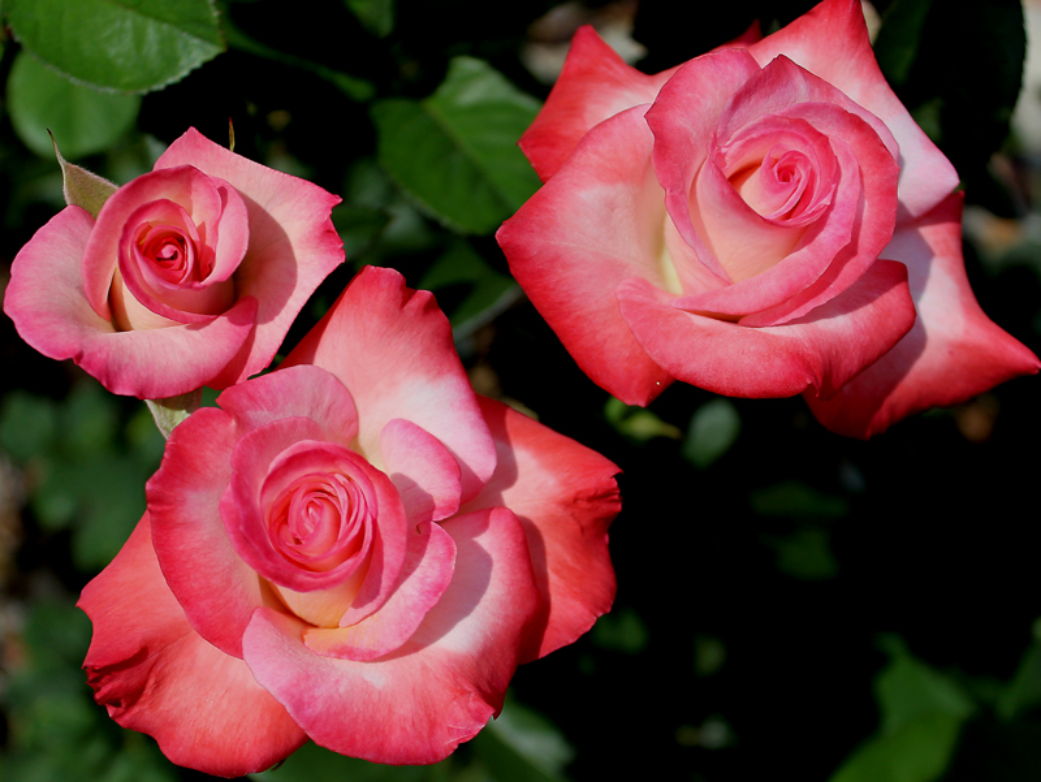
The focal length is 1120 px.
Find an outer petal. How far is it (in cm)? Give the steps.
Pixel: (595, 253)
Endpoints: (597, 125), (600, 385)
Apparent span = √((600 - 597)² + (385 - 125)²) = 260 px
Physical span ≈ 5.6 cm
Distance = focal length · physical span / apparent span = 1120 · 5.6 / 260 = 24.1 cm
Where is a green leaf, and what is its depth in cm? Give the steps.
Pixel: (461, 147)
Endpoints: (439, 87), (492, 230)
Apparent span = √((492 - 439)² + (230 - 87)²) = 153 px
Physical span ≈ 4.4 cm
Distance = focal length · physical span / apparent span = 1120 · 4.4 / 153 = 32.2 cm
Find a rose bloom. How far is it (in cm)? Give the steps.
Pixel: (349, 553)
Endpoints: (99, 701), (552, 432)
Apparent span = √((552 - 99)² + (701 - 432)²) = 527 px
Physical span ≈ 10.5 cm
Distance = focal length · physical span / apparent span = 1120 · 10.5 / 527 = 22.3 cm
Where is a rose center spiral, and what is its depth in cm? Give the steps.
Pixel: (319, 521)
Endpoints: (271, 543), (365, 498)
Apparent span = √((365 - 271)² + (543 - 498)²) = 104 px
Physical span ≈ 2.0 cm
Distance = focal length · physical span / apparent span = 1120 · 2.0 / 104 = 21.5 cm
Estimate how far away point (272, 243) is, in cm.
23.9
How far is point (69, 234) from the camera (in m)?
0.23
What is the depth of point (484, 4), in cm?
33.4
